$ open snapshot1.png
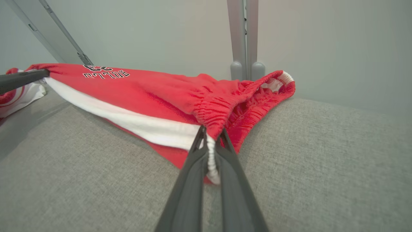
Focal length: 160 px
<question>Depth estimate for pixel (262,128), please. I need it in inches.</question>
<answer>~6.4 inches.</answer>
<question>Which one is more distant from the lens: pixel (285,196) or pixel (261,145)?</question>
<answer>Pixel (261,145).</answer>
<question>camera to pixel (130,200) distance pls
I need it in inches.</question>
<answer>~5.0 inches.</answer>
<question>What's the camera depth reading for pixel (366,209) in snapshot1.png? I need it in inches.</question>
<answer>~4.0 inches.</answer>
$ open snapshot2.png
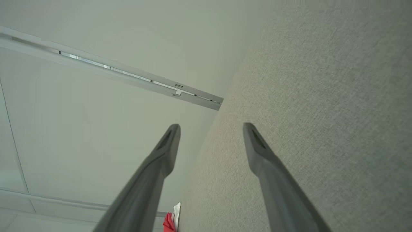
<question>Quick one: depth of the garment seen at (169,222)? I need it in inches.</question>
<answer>~21.3 inches.</answer>
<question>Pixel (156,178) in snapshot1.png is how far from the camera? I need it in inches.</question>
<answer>~5.4 inches.</answer>
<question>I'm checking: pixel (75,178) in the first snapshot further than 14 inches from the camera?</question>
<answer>Nope.</answer>
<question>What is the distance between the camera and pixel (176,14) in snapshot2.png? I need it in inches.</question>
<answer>~23.8 inches.</answer>
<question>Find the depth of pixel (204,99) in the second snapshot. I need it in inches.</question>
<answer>~31.6 inches.</answer>
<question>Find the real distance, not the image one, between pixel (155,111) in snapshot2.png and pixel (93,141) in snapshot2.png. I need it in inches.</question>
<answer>~15.5 inches.</answer>
